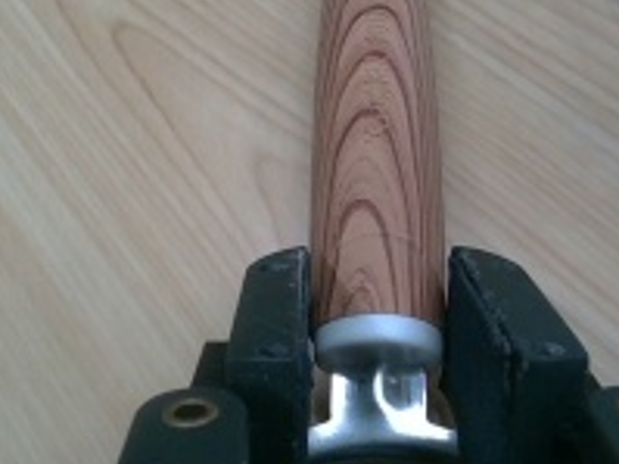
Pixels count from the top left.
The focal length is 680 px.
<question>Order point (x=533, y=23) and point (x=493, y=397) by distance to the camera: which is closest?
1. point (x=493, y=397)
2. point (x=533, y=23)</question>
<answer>1. point (x=493, y=397)</answer>
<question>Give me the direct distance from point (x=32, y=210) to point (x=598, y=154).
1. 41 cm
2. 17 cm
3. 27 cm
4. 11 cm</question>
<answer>4. 11 cm</answer>
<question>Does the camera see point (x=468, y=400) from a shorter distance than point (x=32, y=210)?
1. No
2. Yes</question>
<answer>2. Yes</answer>
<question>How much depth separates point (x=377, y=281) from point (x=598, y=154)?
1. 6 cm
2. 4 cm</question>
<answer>2. 4 cm</answer>
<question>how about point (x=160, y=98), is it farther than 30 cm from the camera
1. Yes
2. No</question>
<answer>2. No</answer>
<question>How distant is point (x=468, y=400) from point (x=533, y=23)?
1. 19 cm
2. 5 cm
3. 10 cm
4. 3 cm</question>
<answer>3. 10 cm</answer>
